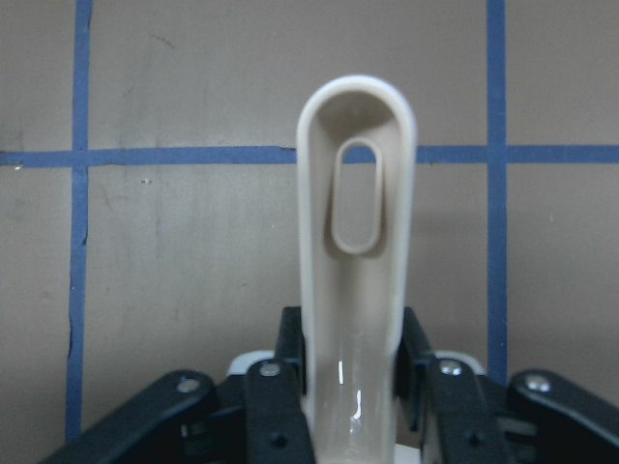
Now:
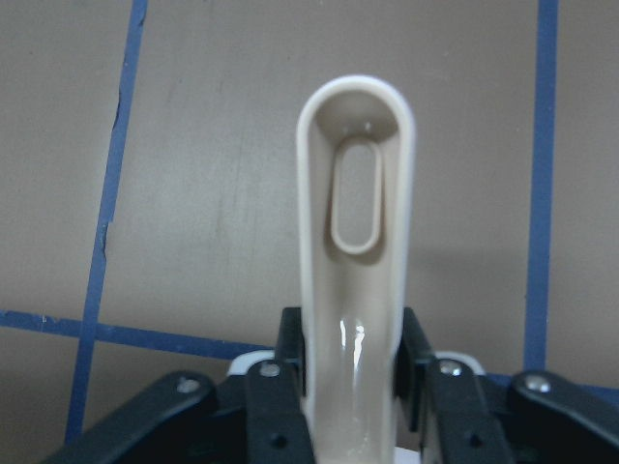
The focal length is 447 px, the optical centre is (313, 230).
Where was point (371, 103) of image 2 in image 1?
moved
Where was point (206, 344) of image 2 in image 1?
out of view
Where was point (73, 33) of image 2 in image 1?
out of view
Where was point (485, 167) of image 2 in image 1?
hidden
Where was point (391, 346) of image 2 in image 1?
moved
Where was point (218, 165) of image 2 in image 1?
hidden
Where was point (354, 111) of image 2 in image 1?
moved
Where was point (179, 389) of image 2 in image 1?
on the gripper
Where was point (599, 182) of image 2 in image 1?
hidden
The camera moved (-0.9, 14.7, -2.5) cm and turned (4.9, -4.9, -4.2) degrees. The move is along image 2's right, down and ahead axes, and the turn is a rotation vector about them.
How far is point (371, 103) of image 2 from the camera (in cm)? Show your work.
Match in image 1: it moved, so can't triangulate
Depth ≈ 14.6 cm
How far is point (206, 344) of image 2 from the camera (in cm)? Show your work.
Match in image 1: out of view, so can't triangulate
Depth ≈ 25.7 cm
